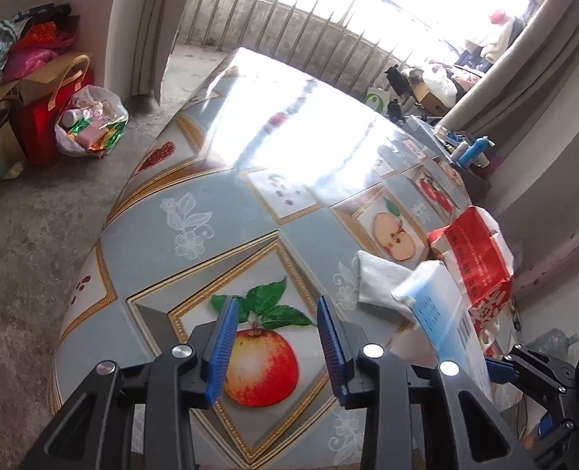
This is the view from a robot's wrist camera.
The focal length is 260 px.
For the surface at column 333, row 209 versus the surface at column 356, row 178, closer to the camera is the surface at column 333, row 209.
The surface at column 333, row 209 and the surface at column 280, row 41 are 2.16 m apart.
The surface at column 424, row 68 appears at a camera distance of 1.30 m.
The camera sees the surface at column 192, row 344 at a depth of 0.08 m.
